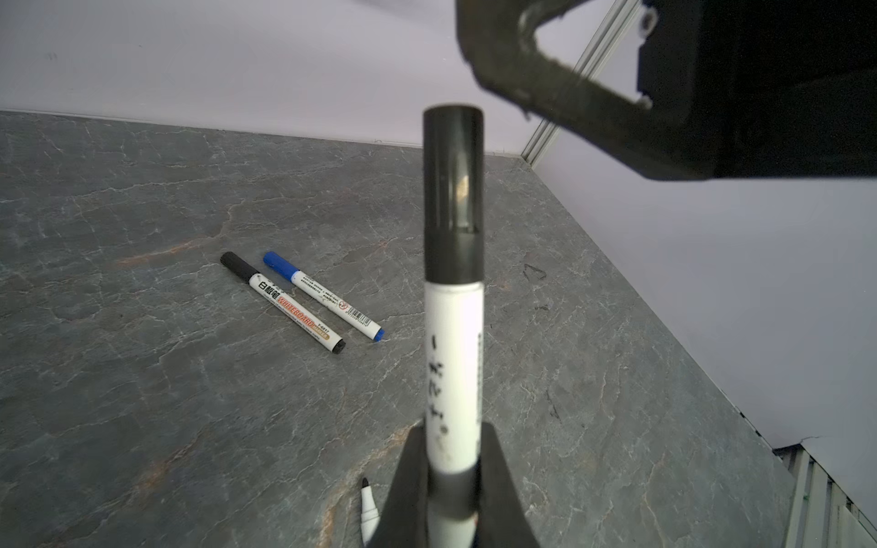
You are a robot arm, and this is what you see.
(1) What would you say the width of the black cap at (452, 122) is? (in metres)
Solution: 0.012m
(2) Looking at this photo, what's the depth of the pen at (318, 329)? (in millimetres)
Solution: 279mm
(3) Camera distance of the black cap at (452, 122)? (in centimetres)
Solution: 6.0cm
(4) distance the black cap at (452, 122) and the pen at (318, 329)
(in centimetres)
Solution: 25.9cm
